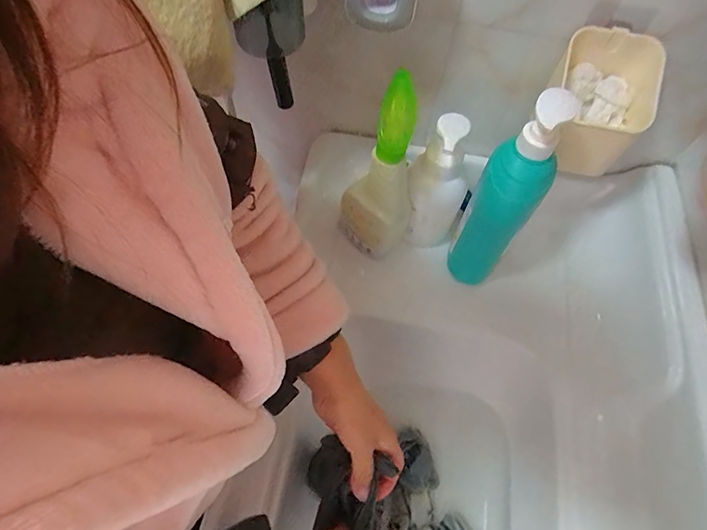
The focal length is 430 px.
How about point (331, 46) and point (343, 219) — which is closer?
point (331, 46)

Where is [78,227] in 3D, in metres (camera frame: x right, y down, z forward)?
(-0.104, -0.014, 0.164)

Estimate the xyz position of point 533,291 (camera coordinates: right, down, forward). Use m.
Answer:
(0.244, 0.036, 0.589)

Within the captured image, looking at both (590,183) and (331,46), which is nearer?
(331,46)

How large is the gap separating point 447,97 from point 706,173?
31.4cm

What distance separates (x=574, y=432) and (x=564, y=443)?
19mm

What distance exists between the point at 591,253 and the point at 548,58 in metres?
0.26

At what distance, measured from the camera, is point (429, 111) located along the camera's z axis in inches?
23.52

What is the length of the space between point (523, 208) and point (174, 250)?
0.40m

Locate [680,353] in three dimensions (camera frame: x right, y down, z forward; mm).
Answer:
(368, 99, 488)

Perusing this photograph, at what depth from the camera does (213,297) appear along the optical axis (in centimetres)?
19.7

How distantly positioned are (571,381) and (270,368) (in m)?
0.43

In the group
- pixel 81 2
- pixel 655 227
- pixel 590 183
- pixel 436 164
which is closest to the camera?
pixel 81 2

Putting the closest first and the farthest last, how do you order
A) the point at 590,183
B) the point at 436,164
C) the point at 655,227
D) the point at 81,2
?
the point at 81,2 < the point at 436,164 < the point at 655,227 < the point at 590,183

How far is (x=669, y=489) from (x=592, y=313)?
0.664ft

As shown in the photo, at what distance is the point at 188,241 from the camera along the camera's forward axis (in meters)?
0.19

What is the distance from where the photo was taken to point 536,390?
1.786 feet

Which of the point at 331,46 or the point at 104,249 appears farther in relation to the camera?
the point at 331,46

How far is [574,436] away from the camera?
51.1 cm

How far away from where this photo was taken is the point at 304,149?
0.59 meters

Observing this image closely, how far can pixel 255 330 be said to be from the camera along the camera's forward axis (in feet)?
0.68

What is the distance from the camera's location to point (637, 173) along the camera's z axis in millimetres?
600

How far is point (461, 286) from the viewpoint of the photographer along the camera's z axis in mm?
598
